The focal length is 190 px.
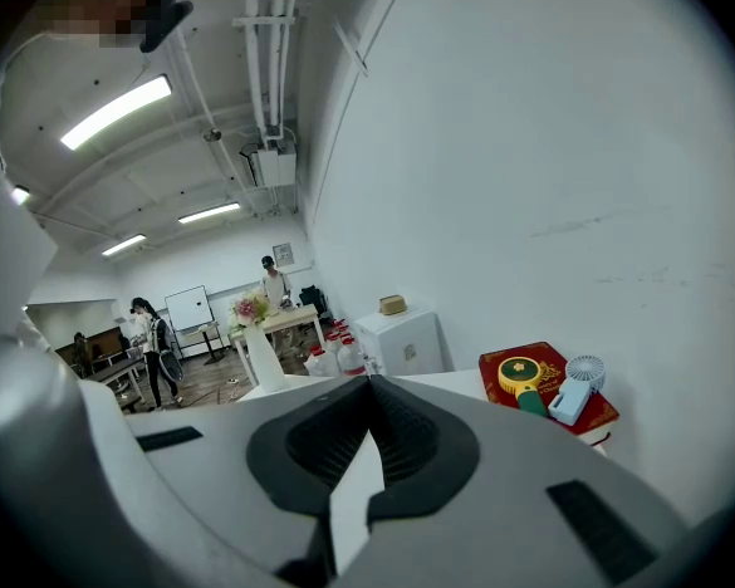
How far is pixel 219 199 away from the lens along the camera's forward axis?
3289mm

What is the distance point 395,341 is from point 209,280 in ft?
17.713

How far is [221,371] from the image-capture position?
2910 mm

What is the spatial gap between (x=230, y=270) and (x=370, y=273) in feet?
15.199

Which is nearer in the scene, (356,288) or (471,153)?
(471,153)

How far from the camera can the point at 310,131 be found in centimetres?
190.7

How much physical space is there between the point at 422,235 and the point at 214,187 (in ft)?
15.053

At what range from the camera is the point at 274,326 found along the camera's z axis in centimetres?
217.0

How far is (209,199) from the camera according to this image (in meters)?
3.124

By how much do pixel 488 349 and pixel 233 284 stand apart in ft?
18.001

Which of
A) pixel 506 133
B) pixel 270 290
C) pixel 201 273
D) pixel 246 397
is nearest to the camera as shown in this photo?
pixel 506 133

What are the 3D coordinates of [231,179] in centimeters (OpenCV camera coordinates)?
(-281.5, -233.3, 298.4)

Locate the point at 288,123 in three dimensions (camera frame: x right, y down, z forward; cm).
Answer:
(-119.1, -251.9, 206.0)

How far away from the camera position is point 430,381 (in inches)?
18.68

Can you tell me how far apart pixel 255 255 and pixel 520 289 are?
548.4cm

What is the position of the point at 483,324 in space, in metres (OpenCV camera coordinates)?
(0.402, 0.111, 0.596)

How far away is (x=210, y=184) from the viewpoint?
2.817 metres

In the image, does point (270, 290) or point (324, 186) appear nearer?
point (324, 186)

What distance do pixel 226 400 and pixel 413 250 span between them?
2.847 metres

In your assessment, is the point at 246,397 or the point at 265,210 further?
the point at 265,210

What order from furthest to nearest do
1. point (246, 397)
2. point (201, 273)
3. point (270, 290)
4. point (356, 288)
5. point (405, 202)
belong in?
point (201, 273) > point (270, 290) > point (356, 288) > point (405, 202) > point (246, 397)

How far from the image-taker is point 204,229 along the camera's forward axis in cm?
389.6

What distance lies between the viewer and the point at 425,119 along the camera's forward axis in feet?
1.646
